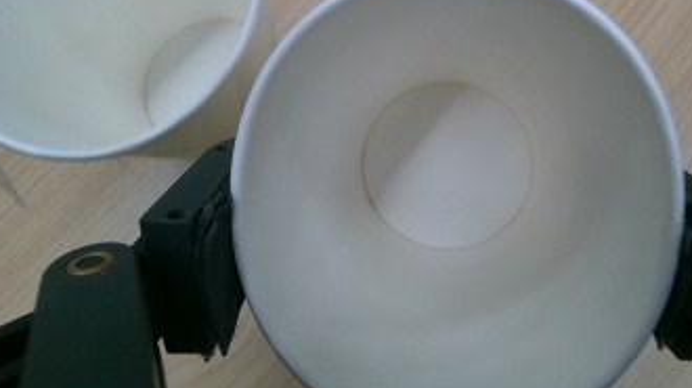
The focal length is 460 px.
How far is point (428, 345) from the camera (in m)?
0.09
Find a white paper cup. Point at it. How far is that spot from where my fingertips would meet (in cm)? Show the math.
Where the fingertips would meet: pixel (418, 165), depth ≈ 11.2 cm
White paper cup: pixel (460, 181), depth ≈ 13.6 cm
Ahead = object depth - fingertip depth = 13.6 - 11.2 = 2.4 cm
Right of the fingertips ≈ 1.5 cm
Down from the fingertips ≈ 0.5 cm
Straight-line distance = √(ahead² + right² + down²) = √(2.4² + 1.5² + 0.5²) = 2.9 cm
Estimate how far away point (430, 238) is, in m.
0.14
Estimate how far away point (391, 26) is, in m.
0.09
